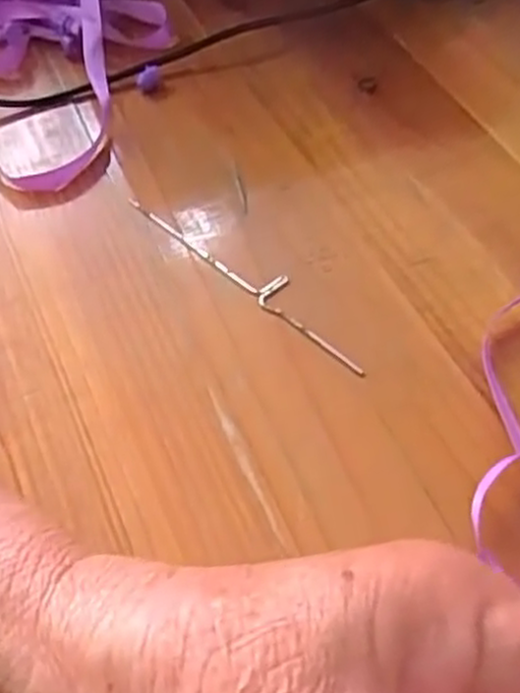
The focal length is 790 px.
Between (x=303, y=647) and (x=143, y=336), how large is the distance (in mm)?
175

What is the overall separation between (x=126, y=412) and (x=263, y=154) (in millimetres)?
141

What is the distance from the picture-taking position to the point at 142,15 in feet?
1.322

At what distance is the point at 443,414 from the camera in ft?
0.883

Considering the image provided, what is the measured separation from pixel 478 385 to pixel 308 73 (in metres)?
0.190

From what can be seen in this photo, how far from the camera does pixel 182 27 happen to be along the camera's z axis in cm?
40.1

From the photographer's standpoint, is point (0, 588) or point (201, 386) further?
point (201, 386)

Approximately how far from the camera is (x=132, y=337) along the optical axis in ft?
0.936

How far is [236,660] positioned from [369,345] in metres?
0.172

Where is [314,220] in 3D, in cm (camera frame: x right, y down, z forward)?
(2.1, -5.0, 31.8)

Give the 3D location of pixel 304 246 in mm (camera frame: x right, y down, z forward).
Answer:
(17, -39, 311)

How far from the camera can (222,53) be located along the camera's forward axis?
38.8 cm

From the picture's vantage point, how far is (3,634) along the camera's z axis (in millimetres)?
148

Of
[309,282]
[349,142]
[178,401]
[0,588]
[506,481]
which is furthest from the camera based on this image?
[349,142]

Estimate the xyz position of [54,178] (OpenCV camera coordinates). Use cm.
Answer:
(-8.7, -7.1, 33.2)

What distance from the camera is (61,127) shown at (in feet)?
1.173

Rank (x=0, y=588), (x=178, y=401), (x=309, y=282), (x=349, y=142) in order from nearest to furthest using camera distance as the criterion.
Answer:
(x=0, y=588) < (x=178, y=401) < (x=309, y=282) < (x=349, y=142)

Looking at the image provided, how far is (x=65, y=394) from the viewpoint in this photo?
0.273m

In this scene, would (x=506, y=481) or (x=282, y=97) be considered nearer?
(x=506, y=481)

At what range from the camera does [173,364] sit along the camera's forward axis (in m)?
0.279

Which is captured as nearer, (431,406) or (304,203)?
(431,406)

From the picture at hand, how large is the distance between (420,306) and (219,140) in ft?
0.404

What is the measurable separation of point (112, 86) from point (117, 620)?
0.291 meters
